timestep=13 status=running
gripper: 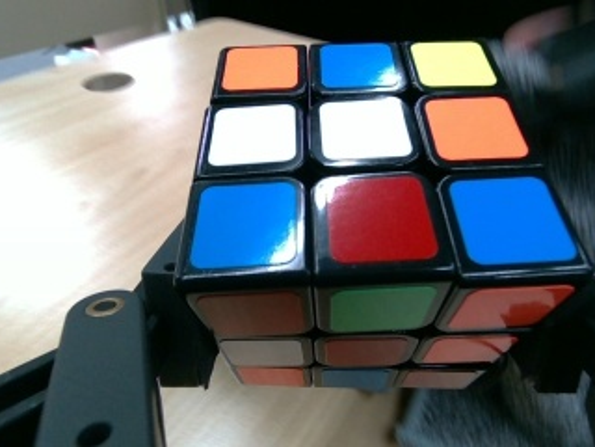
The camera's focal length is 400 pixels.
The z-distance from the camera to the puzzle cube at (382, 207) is seven centimetres.
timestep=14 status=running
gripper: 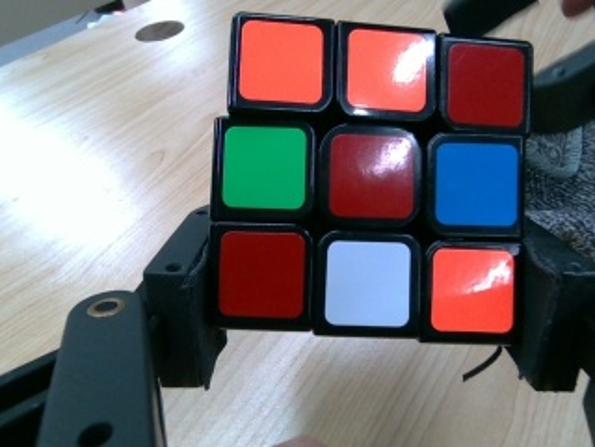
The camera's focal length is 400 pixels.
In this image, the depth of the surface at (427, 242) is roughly eight centimetres.
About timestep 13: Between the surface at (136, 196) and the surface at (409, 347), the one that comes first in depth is the surface at (409, 347).
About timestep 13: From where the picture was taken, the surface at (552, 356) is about eight centimetres away.
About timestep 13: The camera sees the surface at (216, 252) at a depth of seven centimetres.
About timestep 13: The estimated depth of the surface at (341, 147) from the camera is eight centimetres.
